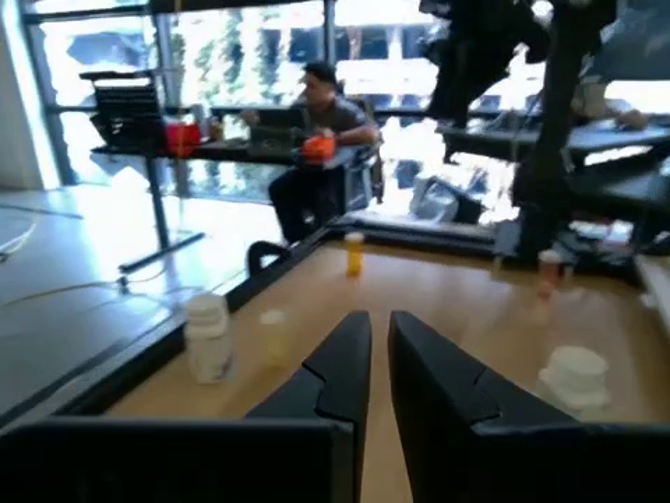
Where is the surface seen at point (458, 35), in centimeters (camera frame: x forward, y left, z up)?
(47.5, -13.1, 22.8)

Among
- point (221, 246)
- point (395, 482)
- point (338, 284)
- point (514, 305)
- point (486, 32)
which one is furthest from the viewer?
point (221, 246)

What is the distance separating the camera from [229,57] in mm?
3893

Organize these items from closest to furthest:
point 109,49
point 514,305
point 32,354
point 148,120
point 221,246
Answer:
point 514,305, point 32,354, point 148,120, point 221,246, point 109,49

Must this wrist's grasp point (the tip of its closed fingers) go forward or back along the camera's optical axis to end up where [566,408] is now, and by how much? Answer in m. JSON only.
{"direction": "forward", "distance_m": 0.246}

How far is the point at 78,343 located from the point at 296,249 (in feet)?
6.54

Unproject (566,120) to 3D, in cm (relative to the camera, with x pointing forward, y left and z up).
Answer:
(65.8, -34.0, 19.2)

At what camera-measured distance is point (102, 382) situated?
17.50 inches

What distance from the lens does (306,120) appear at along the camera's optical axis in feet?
8.63

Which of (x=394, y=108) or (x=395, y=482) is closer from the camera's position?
(x=395, y=482)

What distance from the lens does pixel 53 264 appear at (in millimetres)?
3282

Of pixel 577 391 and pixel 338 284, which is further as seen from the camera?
pixel 338 284

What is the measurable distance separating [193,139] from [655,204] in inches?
96.51

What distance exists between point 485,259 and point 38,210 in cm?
516.9

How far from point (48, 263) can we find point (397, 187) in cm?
279.2

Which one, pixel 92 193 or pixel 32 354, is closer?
pixel 32 354

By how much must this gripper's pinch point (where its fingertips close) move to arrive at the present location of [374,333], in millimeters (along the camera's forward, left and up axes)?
(443, -38, -80)

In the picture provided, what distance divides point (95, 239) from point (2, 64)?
2255mm

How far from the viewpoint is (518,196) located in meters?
0.71

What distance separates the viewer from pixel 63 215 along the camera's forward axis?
4.52m

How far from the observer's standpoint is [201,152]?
258.7 cm

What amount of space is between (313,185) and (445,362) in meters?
2.63

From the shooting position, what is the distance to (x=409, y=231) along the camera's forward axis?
0.90m

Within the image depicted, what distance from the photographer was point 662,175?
39.79 inches

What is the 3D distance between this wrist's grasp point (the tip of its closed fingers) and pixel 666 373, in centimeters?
48.1

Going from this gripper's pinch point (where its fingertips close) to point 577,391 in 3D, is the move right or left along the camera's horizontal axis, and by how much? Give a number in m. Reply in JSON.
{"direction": "right", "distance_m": 0.178}

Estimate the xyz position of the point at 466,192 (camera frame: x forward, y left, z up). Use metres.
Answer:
(3.734, -1.092, 0.491)
